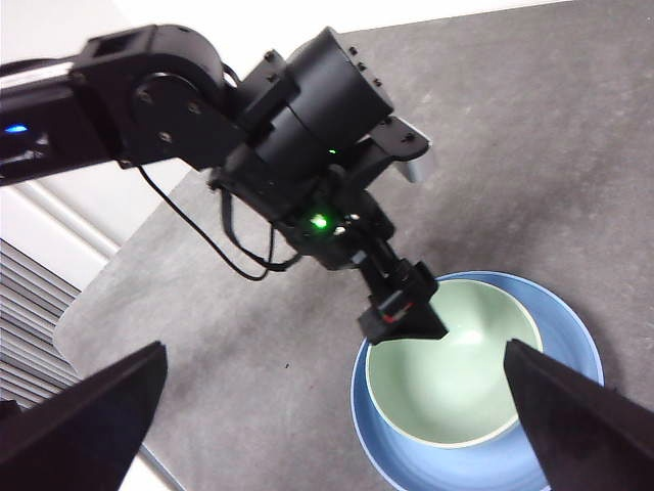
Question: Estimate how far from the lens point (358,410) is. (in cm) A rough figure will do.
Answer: 40

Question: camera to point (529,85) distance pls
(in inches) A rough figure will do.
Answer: 23

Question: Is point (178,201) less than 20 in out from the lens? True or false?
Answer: false

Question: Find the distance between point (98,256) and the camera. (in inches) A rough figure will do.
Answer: 58

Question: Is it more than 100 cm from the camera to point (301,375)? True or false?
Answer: false

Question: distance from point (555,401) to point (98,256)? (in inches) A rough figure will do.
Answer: 62

